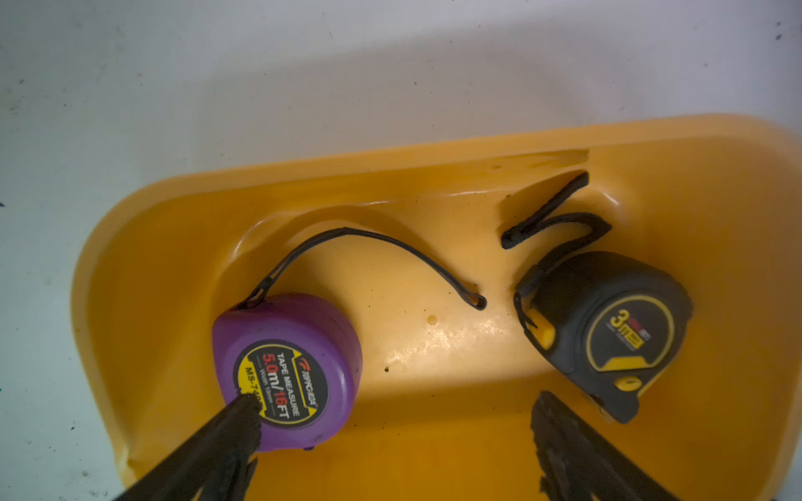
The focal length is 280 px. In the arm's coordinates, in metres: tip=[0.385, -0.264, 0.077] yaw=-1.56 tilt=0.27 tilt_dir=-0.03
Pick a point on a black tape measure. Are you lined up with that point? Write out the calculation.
Black tape measure: pixel (605, 315)
Going straight down, the gripper lands at: (394, 318)
Offset right in the image: about 0.092 m
Offset up in the image: about 0.016 m
Image right, in the arm's axes = (cos(yaw), sin(yaw)) = (cos(-1.56), sin(-1.56)) = (0.011, -1.000)
Image up, in the arm's axes = (-sin(yaw), cos(yaw)) = (1.000, 0.011)
Move = offset right * image right + offset up * image up = 0.092 * (0.011, -1.000) + 0.016 * (1.000, 0.011) = (0.017, -0.092) m
Target = tip + move = (0.385, -0.264) + (0.017, -0.092) = (0.402, -0.356) m
Length of the move = sqrt(0.017^2 + (-0.092)^2) = 0.094 m
Lined up (within 0.02 m)? 0.094 >= 0.02, so no
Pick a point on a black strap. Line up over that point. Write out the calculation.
Black strap: pixel (472, 298)
Going straight down, the gripper lands at: (394, 318)
Offset right in the image: about 0.043 m
Offset up in the image: about 0.012 m
Image right, in the arm's axes = (cos(yaw), sin(yaw)) = (cos(-1.56), sin(-1.56)) = (0.011, -1.000)
Image up, in the arm's axes = (-sin(yaw), cos(yaw)) = (1.000, 0.011)
Move = offset right * image right + offset up * image up = 0.043 * (0.011, -1.000) + 0.012 * (1.000, 0.011) = (0.012, -0.043) m
Target = tip + move = (0.385, -0.264) + (0.012, -0.043) = (0.397, -0.307) m
Length of the move = sqrt(0.012^2 + (-0.043)^2) = 0.045 m
Lined up before moving (within 0.02 m)? 0.045 >= 0.02, so no
